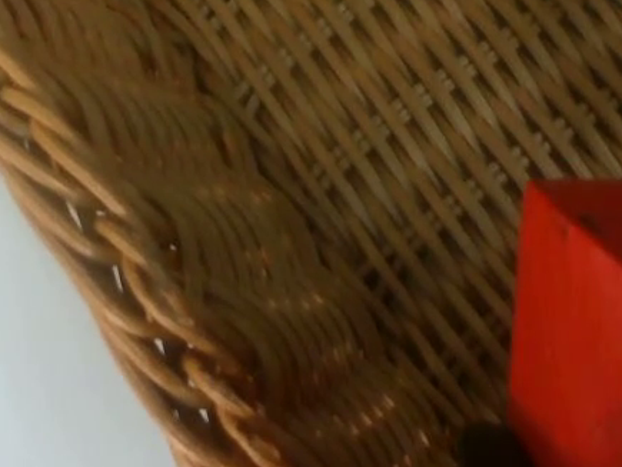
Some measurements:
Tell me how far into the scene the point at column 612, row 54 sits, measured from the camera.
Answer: 0.181 m
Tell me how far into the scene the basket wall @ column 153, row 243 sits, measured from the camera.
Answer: 0.132 m
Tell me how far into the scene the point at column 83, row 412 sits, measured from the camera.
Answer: 0.196 m
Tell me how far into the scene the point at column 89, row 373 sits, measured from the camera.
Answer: 0.197 m
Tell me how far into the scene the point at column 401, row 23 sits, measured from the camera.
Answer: 0.191 m
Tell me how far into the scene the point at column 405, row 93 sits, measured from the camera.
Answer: 0.186 m
